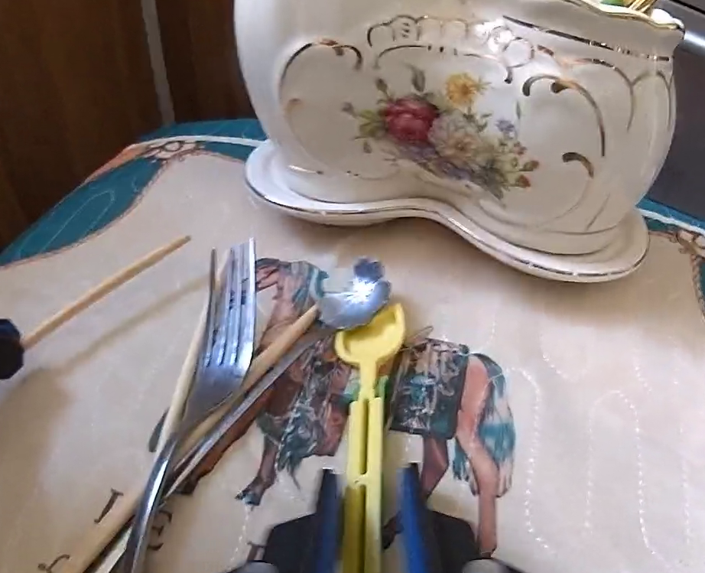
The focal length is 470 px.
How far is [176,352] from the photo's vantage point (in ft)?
0.526

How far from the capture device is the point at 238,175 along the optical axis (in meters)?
0.247

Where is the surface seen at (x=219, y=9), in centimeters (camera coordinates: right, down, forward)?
(-15.2, -32.4, 46.0)

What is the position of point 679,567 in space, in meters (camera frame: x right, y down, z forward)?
(0.094, 0.076, 0.092)

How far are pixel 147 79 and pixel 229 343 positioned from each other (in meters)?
0.516

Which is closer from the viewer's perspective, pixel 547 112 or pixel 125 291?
pixel 547 112

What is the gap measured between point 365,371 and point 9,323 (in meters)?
0.137

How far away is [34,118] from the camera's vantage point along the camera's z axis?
1.282 ft

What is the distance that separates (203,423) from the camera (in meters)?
0.137

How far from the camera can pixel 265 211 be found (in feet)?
0.729

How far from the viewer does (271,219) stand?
217mm

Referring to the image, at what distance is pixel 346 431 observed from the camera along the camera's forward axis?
13.5cm

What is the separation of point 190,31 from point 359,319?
1.665 feet

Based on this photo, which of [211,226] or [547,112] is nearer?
[547,112]

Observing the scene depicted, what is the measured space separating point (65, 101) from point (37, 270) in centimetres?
33.7

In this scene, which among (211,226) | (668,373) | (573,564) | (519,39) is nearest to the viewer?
(573,564)

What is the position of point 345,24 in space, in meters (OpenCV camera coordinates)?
(-0.003, -0.084, 0.134)

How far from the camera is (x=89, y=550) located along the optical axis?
0.341 feet

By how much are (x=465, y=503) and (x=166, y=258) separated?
0.159 meters

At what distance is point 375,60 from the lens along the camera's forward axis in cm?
14.1

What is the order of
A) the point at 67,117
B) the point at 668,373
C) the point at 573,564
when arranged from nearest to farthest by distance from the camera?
the point at 573,564, the point at 668,373, the point at 67,117

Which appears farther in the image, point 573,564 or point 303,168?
point 303,168

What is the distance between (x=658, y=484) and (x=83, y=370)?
20.3 centimetres
